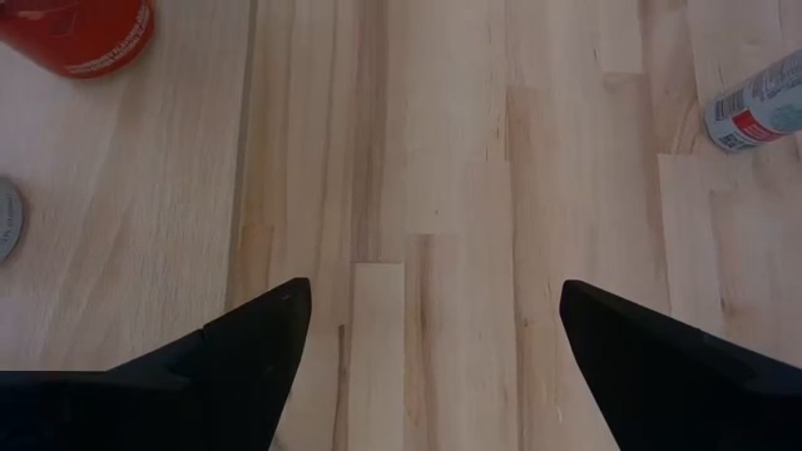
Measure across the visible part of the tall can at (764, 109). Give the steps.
Actual size ≈ 5.4 cm
Edge pixels: (748, 80), (780, 137)
Size in the image = √((780 - 748)² + (137 - 80)²) = 65 px
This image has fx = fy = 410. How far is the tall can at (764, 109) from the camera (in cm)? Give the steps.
Distance = focal length × actual size / size in the image = 410 × 5.4 / 65 = 34.1 cm
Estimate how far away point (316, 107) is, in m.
0.36
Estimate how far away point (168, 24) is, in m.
0.21
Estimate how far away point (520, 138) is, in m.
0.37
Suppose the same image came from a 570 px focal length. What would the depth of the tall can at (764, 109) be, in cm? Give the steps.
Distance = focal length × actual size / size in the image = 570 × 5.4 / 65 = 47.4 cm
